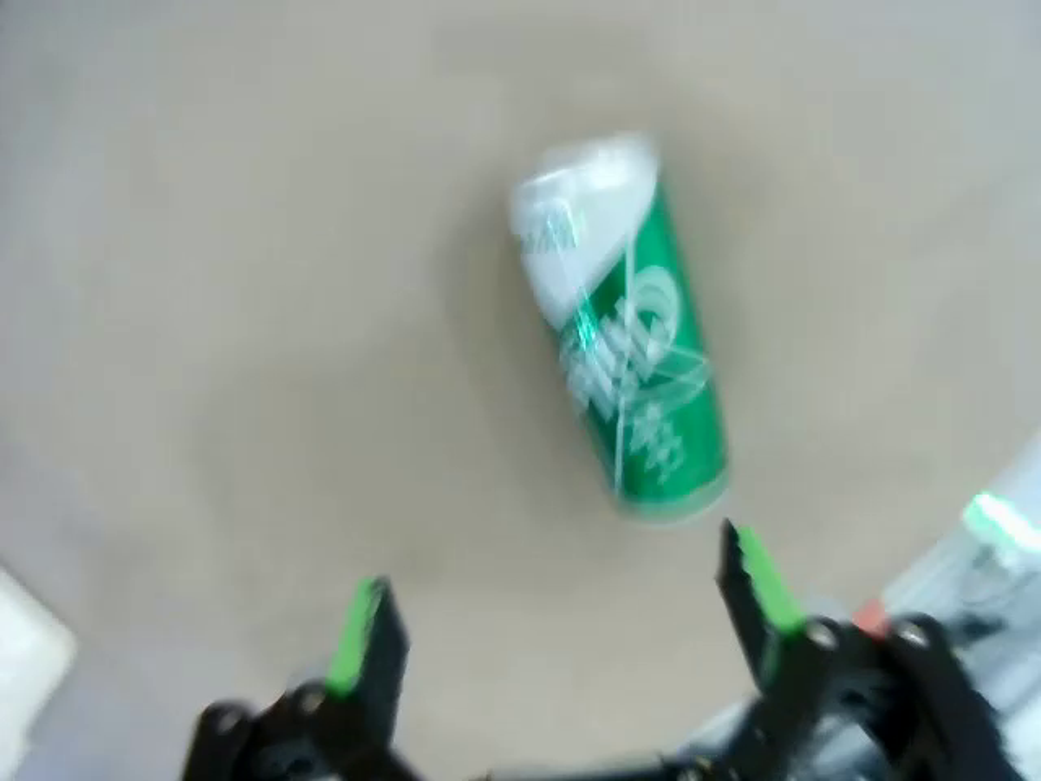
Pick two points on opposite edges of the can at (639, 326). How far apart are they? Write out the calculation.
Physical size ≈ 5.0 cm
Endpoints: (557, 347), (695, 313)
Size in the image = √((695 − 557)² + (347 − 313)²) = 142 px
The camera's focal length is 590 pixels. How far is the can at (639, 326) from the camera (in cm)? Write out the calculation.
Distance from the camera = focal length × physical size ÷ size in the image = 590 × 5.0 ÷ 142 = 20.8 cm
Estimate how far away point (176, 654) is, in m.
0.297
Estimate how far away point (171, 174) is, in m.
0.197
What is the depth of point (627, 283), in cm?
18.5
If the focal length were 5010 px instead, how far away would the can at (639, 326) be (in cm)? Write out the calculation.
Distance from the camera = focal length × physical size ÷ size in the image = 5010 × 5.0 ÷ 142 = 176.4 cm
